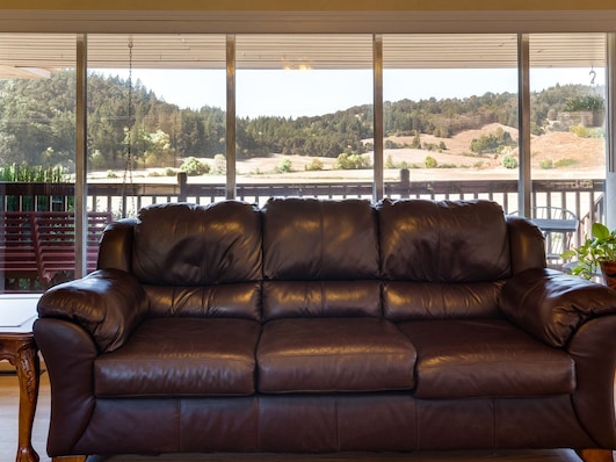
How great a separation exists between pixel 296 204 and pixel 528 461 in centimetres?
161

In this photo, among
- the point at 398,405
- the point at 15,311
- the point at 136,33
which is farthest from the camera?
the point at 136,33

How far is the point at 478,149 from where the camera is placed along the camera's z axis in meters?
4.01

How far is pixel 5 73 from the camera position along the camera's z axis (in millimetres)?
3862

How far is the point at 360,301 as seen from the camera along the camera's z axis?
299cm

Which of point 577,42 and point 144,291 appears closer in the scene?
point 144,291

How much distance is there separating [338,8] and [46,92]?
197 cm

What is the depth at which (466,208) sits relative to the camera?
317 cm

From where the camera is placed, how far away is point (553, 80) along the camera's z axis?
399 centimetres

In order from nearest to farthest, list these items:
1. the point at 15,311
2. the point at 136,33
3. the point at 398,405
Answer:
the point at 398,405 → the point at 15,311 → the point at 136,33

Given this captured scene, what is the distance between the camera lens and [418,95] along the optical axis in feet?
13.1

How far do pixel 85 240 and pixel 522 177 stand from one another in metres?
2.93

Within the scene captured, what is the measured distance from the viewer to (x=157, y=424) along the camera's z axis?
7.64 ft

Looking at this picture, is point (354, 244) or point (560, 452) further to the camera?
point (354, 244)

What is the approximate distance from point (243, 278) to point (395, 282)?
0.78 m

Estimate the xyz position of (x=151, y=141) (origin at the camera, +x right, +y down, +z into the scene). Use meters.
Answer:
(-1.03, -0.59, 3.94)

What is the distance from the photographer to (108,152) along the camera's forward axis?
3932 mm

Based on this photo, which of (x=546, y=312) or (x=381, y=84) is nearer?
(x=546, y=312)

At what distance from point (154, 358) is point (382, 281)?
4.11 ft

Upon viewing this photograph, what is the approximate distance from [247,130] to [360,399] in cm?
215

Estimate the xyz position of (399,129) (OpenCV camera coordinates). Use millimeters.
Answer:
(610, -676, 3990)

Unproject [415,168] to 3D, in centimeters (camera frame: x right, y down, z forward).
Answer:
(72, -41, 401)

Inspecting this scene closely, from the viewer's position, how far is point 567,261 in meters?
4.10
